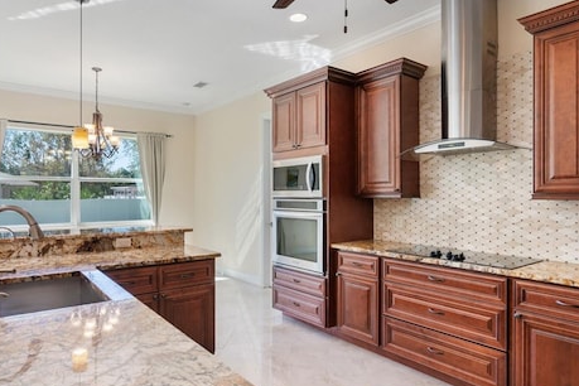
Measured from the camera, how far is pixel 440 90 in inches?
132

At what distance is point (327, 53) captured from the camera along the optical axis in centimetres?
445

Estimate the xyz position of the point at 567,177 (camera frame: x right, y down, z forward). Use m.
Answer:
(1.69, -0.09, 2.51)

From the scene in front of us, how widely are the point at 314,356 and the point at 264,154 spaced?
3.09 meters

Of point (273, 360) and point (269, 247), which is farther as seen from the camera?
point (269, 247)

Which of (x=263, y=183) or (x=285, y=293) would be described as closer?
(x=285, y=293)

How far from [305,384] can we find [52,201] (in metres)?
4.84

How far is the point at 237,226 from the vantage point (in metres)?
5.98

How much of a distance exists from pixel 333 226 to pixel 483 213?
1209 mm

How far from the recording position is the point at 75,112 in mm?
5660

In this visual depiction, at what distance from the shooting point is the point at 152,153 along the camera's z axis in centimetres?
635

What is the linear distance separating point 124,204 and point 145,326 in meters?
5.46

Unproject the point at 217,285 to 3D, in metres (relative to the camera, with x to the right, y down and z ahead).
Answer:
(-1.10, 1.40, 5.58)

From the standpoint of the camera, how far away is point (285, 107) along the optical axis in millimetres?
3993

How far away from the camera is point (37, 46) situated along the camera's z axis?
12.8 ft

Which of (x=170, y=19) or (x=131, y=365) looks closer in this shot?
(x=131, y=365)

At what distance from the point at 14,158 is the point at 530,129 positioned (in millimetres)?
6156

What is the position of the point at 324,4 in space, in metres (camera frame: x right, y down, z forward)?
(0.29, -1.61, 3.35)

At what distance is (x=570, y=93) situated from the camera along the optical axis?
2.51 meters

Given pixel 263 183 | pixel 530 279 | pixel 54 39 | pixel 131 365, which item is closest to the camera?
pixel 131 365

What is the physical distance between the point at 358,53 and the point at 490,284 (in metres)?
2.69

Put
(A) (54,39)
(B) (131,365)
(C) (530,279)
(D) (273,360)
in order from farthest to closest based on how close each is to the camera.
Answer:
(A) (54,39) → (D) (273,360) → (C) (530,279) → (B) (131,365)

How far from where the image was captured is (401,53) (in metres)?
3.82
